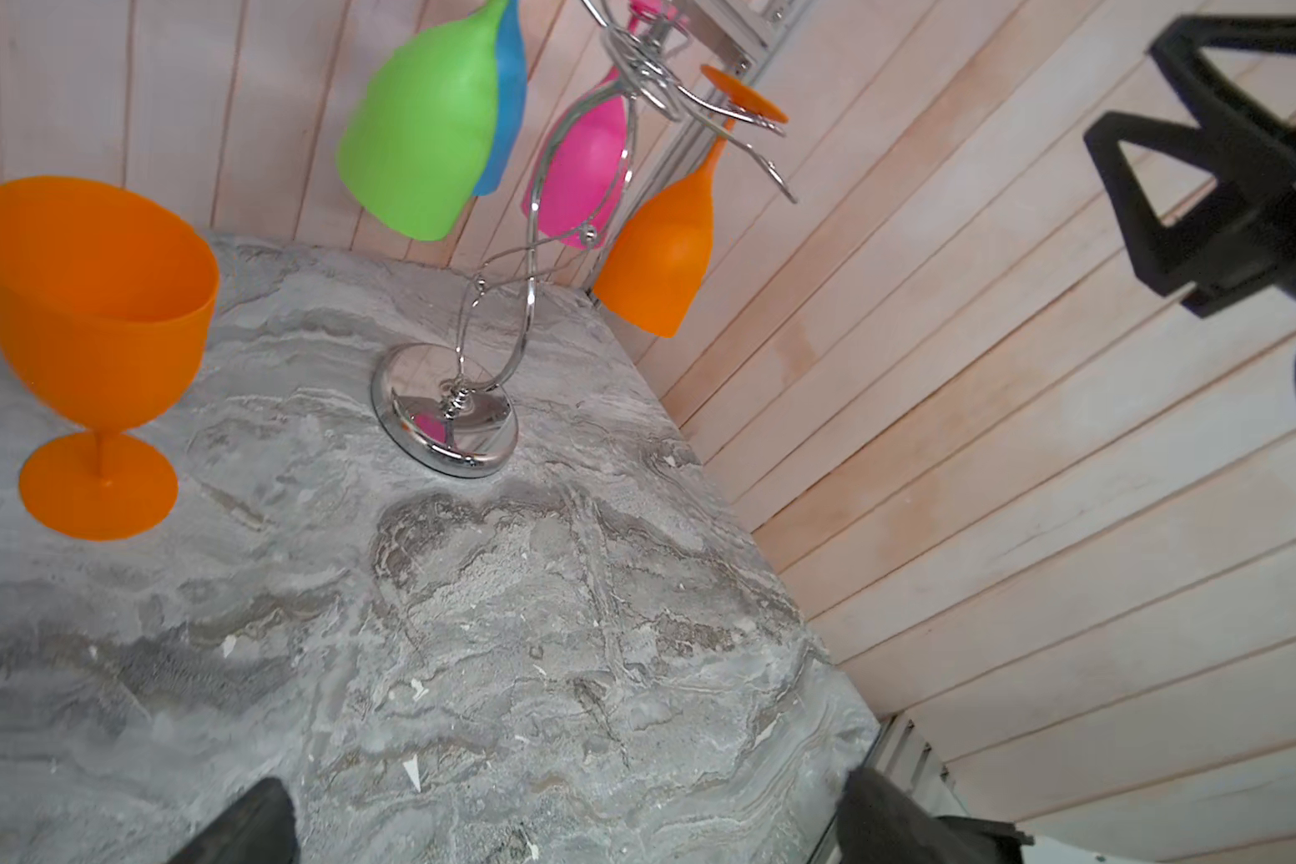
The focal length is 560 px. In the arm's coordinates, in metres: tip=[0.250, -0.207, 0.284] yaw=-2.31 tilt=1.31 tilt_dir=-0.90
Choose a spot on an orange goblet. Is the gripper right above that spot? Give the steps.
Orange goblet: pixel (99, 273)
Where the gripper would land: below the picture
Gap right in the picture ~ -0.180 m
Gap up in the picture ~ 0.235 m
Picture right, in the arm's axes = (cos(yaw), sin(yaw)) = (cos(-2.31), sin(-2.31)) = (-0.674, -0.739)
Picture up, in the arm's axes = (-sin(yaw), cos(yaw)) = (0.739, -0.674)
Move = gap right * picture right + gap up * picture up = -0.180 * (-0.674, -0.739) + 0.235 * (0.739, -0.674) = (0.295, -0.025) m
Goal = tip + move = (0.250, -0.207) + (0.295, -0.025) = (0.545, -0.232) m
Length of the move = sqrt(0.295**2 + (-0.025)**2) = 0.296 m
Lined up (within 0.02 m)? 0.296 >= 0.02, so no
